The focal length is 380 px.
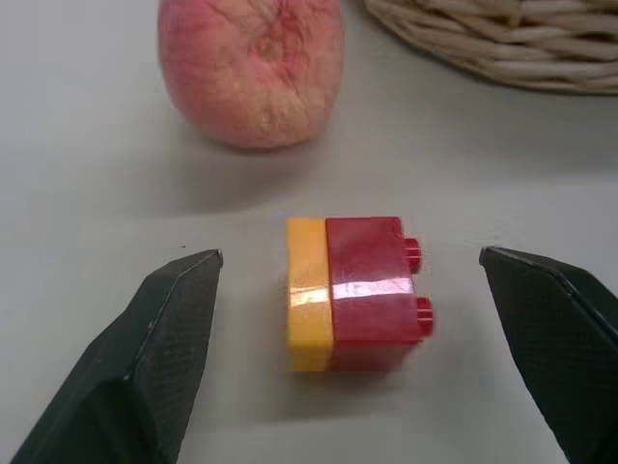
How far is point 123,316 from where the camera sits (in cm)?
6.6

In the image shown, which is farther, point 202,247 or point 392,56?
point 392,56

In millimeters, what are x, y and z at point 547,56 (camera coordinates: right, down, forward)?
(91, -68, 144)

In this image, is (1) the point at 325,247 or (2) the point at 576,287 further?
(1) the point at 325,247

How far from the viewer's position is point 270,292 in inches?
4.30

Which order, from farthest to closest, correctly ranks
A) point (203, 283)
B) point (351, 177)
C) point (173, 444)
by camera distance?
point (351, 177) > point (203, 283) > point (173, 444)

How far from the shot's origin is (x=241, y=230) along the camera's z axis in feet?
0.392

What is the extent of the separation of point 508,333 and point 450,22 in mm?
128

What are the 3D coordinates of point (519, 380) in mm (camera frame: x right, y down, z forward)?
(48, 33, 86)

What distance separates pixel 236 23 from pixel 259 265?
0.067 m

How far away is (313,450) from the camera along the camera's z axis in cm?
8.8

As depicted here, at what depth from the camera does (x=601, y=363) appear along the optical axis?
0.061 meters

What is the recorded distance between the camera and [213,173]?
13.2cm

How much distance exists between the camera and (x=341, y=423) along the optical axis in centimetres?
9.1

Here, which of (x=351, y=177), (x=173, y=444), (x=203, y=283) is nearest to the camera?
(x=173, y=444)

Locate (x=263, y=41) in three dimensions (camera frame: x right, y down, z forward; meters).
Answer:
(-0.013, -0.055, 0.108)

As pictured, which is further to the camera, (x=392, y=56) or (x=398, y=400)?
(x=392, y=56)

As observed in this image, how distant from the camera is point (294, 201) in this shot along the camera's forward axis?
0.409ft

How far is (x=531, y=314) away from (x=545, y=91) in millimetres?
109

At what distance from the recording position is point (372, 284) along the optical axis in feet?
0.287

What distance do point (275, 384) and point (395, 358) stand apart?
0.102 feet

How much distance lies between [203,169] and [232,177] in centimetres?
1.1
